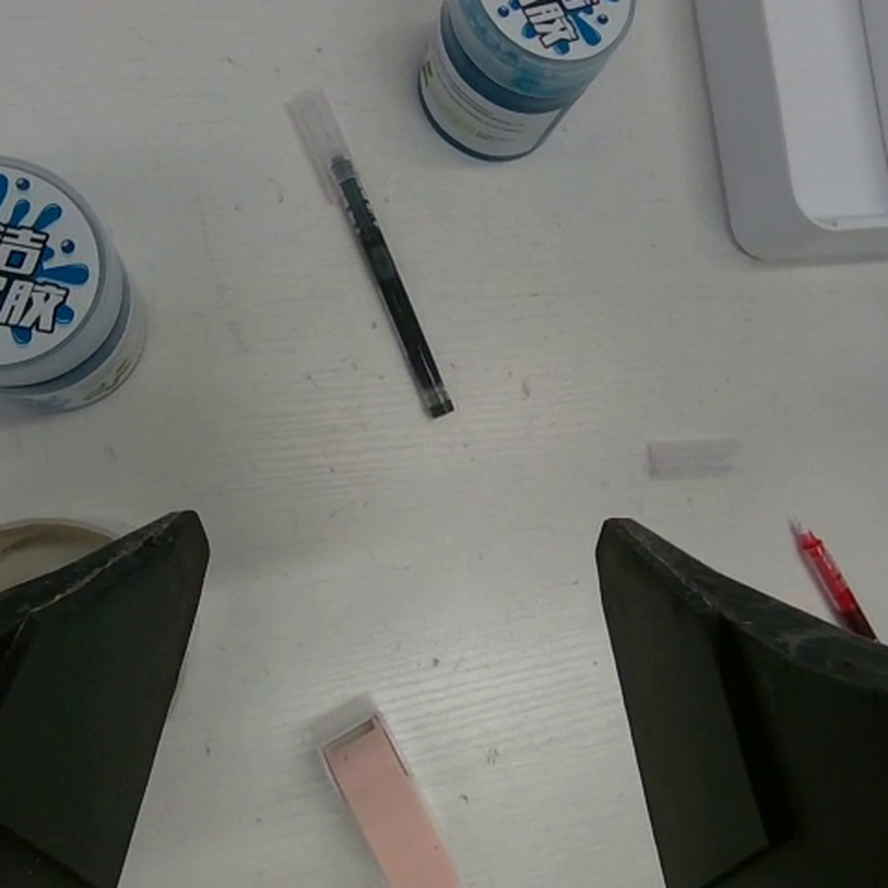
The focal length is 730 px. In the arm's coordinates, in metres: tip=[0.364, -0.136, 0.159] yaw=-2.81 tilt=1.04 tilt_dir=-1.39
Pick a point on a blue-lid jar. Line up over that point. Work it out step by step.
Blue-lid jar: pixel (509, 63)
Spot straight below the gripper: (324, 542)
Gap right in the picture ≈ 0.052 m
Gap up in the picture ≈ 0.164 m
Picture right, in the arm's axes = (cos(yaw), sin(yaw)) = (cos(-2.81), sin(-2.81)) = (-0.946, -0.326)
Picture up, in the arm's axes = (-sin(yaw), cos(yaw)) = (0.326, -0.946)
Move = gap right × picture right + gap up × picture up = 0.052 × (-0.946, -0.326) + 0.164 × (0.326, -0.946) = (0.004, -0.172) m
New position = tip + move = (0.364, -0.136) + (0.004, -0.172) = (0.368, -0.308) m
Distance to move = √(0.004² + (-0.172)²) = 0.172 m
Lined up already (within 0.02 m)? 0.172 ≥ 0.02, so no
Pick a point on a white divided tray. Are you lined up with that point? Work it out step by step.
White divided tray: pixel (872, 119)
Spot straight below the gripper: (324, 542)
Gap right in the picture ≈ 0.265 m
Gap up in the picture ≈ 0.210 m
Picture right, in the arm's axes = (cos(yaw), sin(yaw)) = (cos(-2.81), sin(-2.81)) = (-0.946, -0.326)
Picture up, in the arm's axes = (-sin(yaw), cos(yaw)) = (0.326, -0.946)
Move = gap right × picture right + gap up × picture up = 0.265 × (-0.946, -0.326) + 0.210 × (0.326, -0.946) = (-0.182, -0.285) m
New position = tip + move = (0.364, -0.136) + (-0.182, -0.285) = (0.182, -0.421) m
Distance to move = √((-0.182)² + (-0.285)²) = 0.338 m
Lined up (within 0.02 m)? 0.338 ≥ 0.02, so no
